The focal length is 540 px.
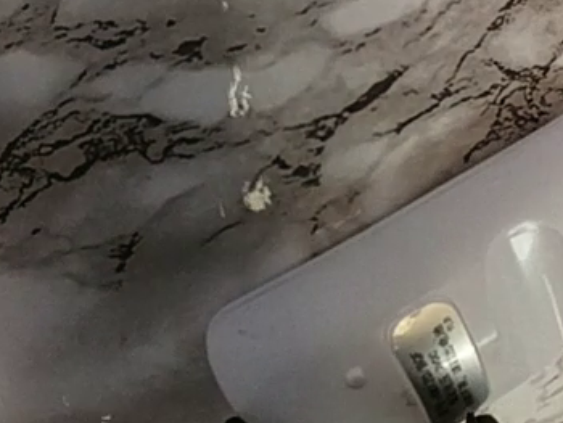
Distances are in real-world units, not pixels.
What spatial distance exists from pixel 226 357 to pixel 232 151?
1.35 inches

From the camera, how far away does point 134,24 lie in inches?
3.25

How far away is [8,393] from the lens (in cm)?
9.5

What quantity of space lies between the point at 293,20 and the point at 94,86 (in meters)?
0.035

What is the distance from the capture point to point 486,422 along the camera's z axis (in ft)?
0.281

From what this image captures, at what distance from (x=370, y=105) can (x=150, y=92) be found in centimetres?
3.8

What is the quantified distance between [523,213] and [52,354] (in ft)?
0.290

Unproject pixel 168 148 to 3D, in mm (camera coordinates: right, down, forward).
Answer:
(-19, -10, 89)

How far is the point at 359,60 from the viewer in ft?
0.298

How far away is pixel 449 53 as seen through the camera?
0.306 feet

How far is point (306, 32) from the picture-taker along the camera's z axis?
0.288 feet

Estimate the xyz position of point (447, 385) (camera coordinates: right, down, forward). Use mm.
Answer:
(27, 29, 85)

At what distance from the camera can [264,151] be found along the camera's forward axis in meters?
0.092

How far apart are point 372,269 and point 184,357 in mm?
40

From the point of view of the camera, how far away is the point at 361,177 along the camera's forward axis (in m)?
0.097

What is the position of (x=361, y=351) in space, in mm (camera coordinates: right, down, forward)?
(12, 22, 83)

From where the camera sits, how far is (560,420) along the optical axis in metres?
0.126

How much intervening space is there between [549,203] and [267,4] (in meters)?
0.058
